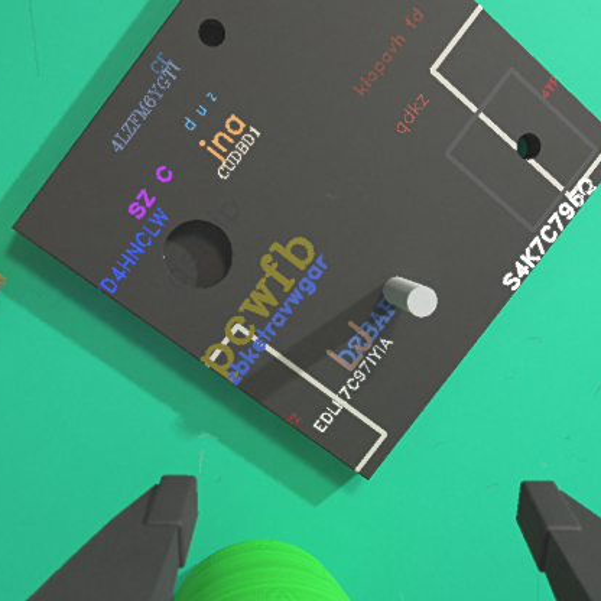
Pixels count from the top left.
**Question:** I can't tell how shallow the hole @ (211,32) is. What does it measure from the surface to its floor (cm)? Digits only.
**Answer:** 0.6

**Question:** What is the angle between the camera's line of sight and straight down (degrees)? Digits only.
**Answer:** 11

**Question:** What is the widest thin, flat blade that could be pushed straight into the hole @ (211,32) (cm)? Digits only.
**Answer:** 0.7

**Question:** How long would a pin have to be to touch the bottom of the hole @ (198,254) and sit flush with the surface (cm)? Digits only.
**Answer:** 0.5

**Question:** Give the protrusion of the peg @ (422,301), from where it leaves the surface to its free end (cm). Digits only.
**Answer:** 2.3

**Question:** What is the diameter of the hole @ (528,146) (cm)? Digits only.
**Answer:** 0.7

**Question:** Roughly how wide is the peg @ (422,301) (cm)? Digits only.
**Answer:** 0.7

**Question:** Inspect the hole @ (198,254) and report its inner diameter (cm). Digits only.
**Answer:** 1.8

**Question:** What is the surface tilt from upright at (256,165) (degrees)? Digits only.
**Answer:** 90

